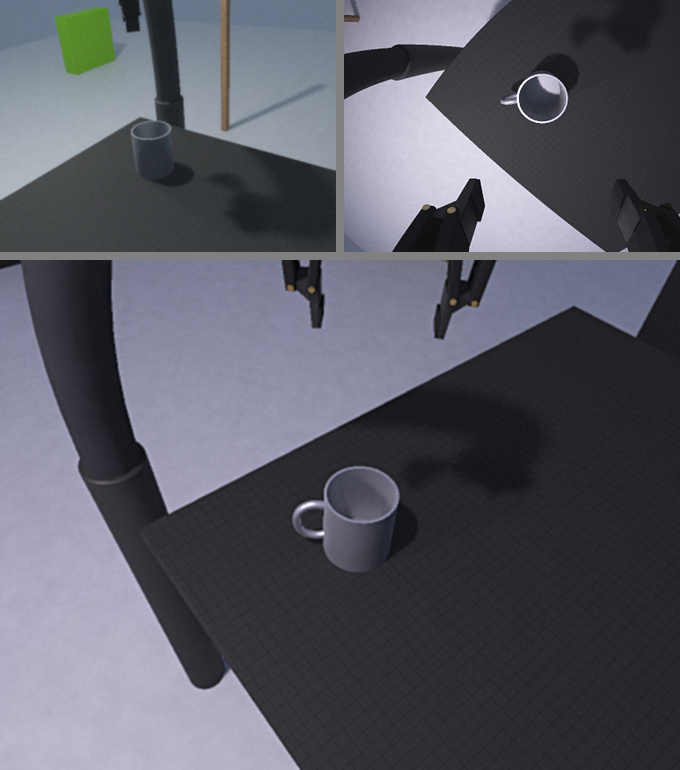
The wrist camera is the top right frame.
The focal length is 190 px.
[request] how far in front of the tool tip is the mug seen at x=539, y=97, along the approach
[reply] Counting only the direction the gripper points, the mug seen at x=539, y=97 is ahead of the jaw tips by 309 mm.
